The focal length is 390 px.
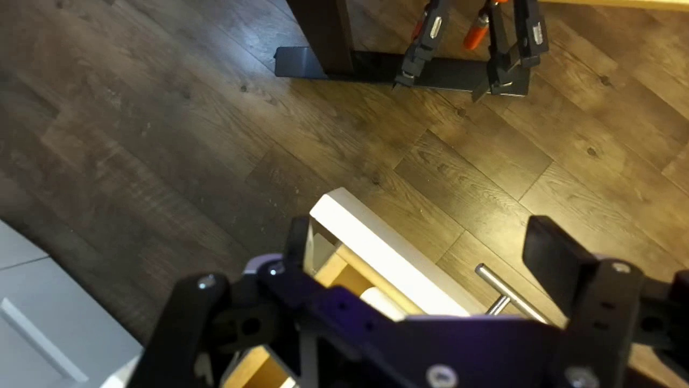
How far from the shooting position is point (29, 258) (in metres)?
1.07

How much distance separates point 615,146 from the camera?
106.5 centimetres

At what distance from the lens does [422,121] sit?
43.21 inches

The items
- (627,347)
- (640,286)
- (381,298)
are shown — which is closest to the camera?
(627,347)

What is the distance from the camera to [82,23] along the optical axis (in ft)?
3.86

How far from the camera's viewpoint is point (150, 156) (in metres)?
1.15

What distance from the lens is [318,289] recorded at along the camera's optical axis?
0.10 metres

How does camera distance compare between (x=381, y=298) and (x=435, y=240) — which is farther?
(x=435, y=240)

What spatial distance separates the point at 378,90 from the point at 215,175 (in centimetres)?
52.5

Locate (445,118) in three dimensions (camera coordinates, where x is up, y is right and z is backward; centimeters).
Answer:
(21.1, 27.4, -109.3)

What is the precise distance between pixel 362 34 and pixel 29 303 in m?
1.07

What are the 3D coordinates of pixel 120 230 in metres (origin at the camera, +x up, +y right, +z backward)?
(-0.105, -0.663, -1.156)

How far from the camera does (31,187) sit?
118.2 centimetres

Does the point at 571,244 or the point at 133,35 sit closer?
the point at 571,244

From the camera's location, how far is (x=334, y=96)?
111.1 cm

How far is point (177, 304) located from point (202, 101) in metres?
1.15

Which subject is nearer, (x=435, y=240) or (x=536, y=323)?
(x=536, y=323)

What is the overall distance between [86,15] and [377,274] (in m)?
1.32

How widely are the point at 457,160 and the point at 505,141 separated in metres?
0.14

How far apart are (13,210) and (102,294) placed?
1.236ft

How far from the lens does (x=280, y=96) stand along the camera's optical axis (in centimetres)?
112.2

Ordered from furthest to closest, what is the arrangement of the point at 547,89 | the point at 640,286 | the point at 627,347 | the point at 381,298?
the point at 547,89 > the point at 381,298 > the point at 640,286 > the point at 627,347

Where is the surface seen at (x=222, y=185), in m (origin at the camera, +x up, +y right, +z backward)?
(0.028, -0.360, -1.139)
